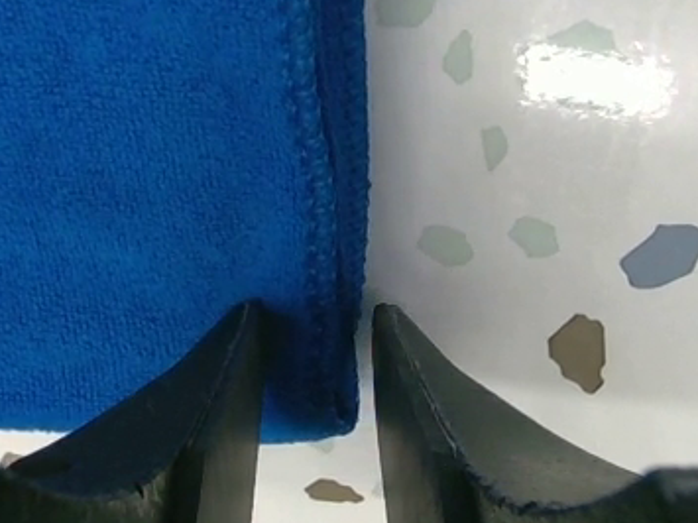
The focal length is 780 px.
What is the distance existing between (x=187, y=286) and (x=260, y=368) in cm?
2.2

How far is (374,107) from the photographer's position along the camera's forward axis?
0.437ft

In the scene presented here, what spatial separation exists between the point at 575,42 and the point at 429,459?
7.8 cm

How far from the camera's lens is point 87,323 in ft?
0.485

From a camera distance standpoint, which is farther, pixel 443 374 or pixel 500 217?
pixel 500 217

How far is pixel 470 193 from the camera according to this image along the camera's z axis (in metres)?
0.140

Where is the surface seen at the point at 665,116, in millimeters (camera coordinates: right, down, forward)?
(53, -24, 130)

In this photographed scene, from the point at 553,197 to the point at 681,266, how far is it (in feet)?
0.092

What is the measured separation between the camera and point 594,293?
149mm

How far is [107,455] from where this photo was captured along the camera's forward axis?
7.7 cm

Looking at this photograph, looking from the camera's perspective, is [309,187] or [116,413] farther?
[309,187]

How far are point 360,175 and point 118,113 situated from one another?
4.2 centimetres

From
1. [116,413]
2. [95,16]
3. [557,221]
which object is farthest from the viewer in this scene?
[557,221]

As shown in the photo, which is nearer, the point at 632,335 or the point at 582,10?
the point at 582,10

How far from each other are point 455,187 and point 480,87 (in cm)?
1.9

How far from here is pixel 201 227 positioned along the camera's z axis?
0.136m

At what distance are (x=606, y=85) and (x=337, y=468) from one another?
103mm

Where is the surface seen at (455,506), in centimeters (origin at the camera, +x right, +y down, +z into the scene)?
(0.8, 2.0, 6.3)

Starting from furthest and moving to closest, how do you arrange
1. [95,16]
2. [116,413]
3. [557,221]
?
[557,221], [95,16], [116,413]

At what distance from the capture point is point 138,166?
131 mm

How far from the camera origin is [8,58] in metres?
0.123

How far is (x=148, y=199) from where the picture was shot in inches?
5.27

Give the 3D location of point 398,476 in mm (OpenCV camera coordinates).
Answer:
(6, 29, 105)
